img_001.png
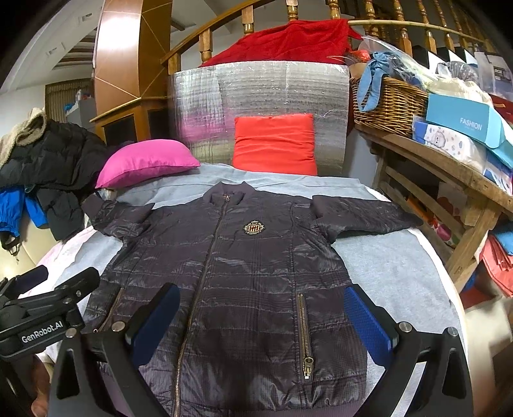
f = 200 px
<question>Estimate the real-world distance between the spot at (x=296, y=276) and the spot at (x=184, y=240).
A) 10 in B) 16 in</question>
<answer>A)</answer>
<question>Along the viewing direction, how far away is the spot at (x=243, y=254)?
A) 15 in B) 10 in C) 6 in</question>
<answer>A)</answer>
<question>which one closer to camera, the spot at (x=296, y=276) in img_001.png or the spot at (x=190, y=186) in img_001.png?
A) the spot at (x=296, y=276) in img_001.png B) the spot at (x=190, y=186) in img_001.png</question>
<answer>A)</answer>
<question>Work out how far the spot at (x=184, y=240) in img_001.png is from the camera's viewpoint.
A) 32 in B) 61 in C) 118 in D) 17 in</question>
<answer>D)</answer>
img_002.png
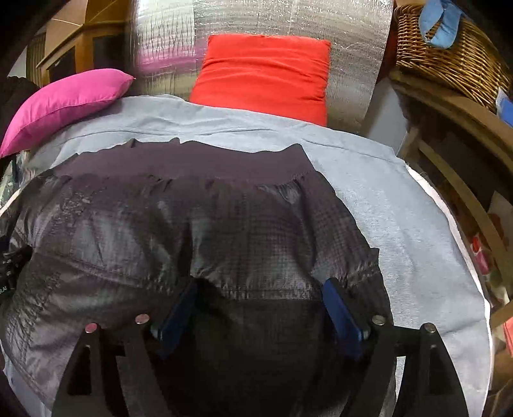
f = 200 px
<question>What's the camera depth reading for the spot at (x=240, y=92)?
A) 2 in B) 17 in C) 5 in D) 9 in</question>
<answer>B)</answer>
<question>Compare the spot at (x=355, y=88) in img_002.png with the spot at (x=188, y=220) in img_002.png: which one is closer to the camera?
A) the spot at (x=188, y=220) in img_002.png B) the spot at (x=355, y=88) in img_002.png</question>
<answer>A)</answer>
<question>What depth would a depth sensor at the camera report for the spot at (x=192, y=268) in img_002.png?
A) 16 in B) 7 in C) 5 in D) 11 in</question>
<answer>C)</answer>
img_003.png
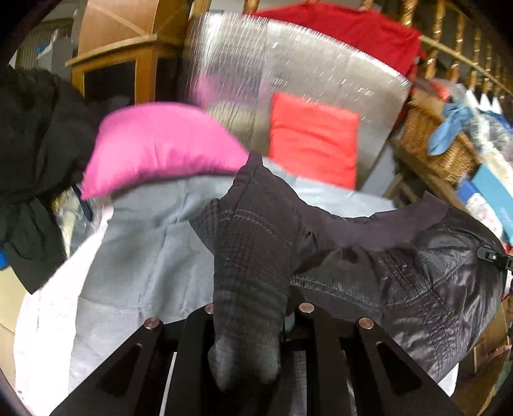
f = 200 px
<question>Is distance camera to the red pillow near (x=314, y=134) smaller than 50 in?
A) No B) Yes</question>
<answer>B)</answer>
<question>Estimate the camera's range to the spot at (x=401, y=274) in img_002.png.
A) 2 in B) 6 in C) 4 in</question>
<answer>B)</answer>
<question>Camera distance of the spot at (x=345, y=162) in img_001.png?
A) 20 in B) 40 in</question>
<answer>B)</answer>
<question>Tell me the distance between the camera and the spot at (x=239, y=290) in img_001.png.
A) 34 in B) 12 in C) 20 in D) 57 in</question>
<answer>B)</answer>
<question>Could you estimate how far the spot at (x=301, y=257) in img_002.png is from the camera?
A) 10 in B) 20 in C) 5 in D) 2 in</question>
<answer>C)</answer>
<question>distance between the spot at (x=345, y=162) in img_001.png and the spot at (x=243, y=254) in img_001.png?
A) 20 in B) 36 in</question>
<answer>B)</answer>
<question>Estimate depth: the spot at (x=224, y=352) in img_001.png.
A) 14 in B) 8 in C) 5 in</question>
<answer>B)</answer>
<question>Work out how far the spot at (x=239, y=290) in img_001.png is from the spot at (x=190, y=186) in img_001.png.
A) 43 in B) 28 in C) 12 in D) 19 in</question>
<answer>D)</answer>
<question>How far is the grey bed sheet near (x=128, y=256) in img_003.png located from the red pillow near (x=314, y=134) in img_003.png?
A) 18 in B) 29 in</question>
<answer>B)</answer>
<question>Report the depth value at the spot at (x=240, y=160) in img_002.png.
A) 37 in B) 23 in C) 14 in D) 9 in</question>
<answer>D)</answer>
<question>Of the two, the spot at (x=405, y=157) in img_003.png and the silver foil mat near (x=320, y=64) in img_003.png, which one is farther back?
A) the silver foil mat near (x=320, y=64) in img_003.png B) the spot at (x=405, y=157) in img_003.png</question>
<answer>B)</answer>
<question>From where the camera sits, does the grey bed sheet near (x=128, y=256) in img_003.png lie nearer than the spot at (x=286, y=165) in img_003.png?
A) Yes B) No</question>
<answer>A)</answer>
